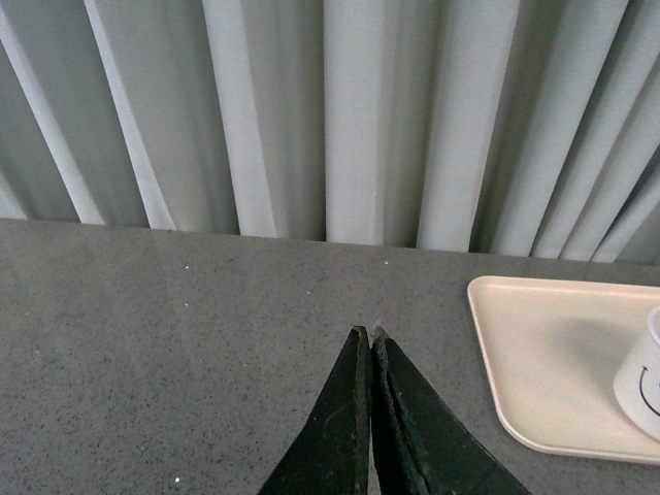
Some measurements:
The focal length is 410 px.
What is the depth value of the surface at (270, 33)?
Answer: 43.9 cm
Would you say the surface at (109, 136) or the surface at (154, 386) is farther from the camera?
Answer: the surface at (109, 136)
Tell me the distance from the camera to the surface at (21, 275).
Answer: 52.4 cm
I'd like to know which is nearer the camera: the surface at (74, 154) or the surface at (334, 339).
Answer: the surface at (334, 339)
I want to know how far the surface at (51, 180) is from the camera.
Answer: 62.8 cm
